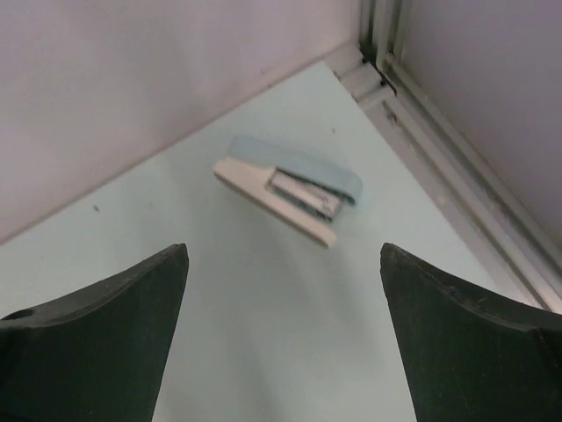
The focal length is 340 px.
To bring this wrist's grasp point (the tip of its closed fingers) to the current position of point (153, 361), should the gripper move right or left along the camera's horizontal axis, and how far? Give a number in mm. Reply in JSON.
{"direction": "left", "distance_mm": 42}

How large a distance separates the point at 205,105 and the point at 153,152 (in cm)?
6.1

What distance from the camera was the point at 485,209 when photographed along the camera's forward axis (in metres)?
0.246

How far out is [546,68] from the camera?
195mm

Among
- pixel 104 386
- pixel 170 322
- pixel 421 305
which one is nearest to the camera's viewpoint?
pixel 104 386

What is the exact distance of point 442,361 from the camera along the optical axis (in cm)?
9.1

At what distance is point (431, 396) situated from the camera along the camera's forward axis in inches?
3.84

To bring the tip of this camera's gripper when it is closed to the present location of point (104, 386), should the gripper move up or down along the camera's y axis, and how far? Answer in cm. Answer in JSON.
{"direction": "down", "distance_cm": 2.5}

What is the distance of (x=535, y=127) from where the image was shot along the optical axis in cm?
22.0

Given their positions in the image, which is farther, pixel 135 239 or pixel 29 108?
pixel 135 239

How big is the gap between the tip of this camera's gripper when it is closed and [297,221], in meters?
0.104

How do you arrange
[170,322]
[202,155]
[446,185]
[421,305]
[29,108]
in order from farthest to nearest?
1. [202,155]
2. [446,185]
3. [29,108]
4. [170,322]
5. [421,305]

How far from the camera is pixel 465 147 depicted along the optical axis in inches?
10.44

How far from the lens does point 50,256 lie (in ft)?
0.912

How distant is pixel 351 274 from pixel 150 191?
174 mm

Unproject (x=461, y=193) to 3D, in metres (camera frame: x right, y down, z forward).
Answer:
(0.130, -0.014, 0.251)

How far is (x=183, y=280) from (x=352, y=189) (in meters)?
0.149

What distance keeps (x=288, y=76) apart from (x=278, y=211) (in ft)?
0.453

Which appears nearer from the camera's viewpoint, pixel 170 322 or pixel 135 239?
pixel 170 322

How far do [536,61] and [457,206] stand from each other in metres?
0.100

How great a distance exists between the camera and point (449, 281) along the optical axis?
9.8 centimetres

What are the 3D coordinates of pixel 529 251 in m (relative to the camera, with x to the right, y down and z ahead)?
(0.169, 0.026, 0.234)

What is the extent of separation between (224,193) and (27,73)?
0.142 meters

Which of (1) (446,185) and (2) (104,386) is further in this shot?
(1) (446,185)

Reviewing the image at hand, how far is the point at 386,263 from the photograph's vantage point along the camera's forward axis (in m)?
0.139

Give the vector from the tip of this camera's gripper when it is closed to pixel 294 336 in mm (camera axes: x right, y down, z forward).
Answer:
(8, 66, 82)

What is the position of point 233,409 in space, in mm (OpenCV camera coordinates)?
(-34, 128, 223)
